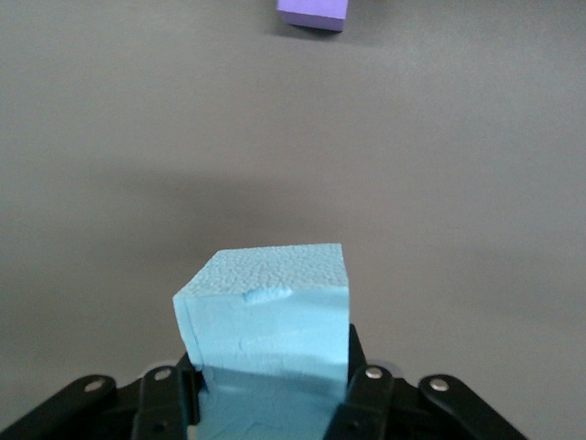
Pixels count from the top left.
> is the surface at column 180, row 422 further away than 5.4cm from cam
yes
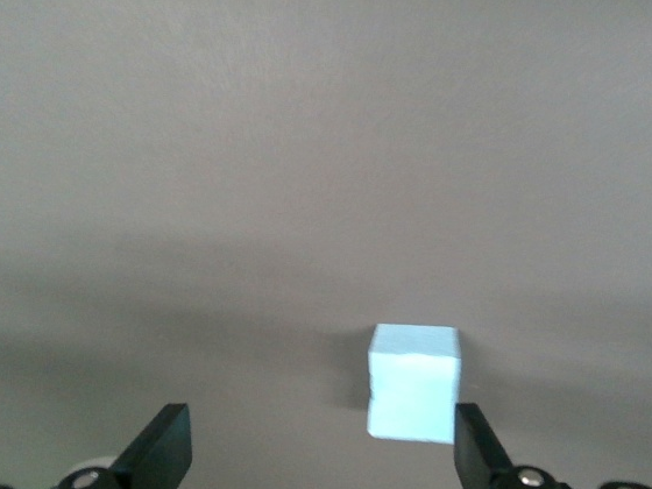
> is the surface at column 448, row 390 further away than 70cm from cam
no
